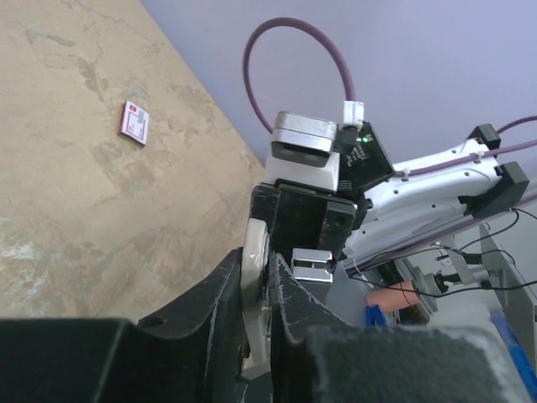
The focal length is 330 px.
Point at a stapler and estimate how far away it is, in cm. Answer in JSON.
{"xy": [254, 281], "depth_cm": 12.4}
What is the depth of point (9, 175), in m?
0.319
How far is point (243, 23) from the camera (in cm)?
68.9
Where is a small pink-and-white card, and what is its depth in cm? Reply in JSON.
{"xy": [134, 122], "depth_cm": 48.3}
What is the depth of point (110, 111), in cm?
46.8
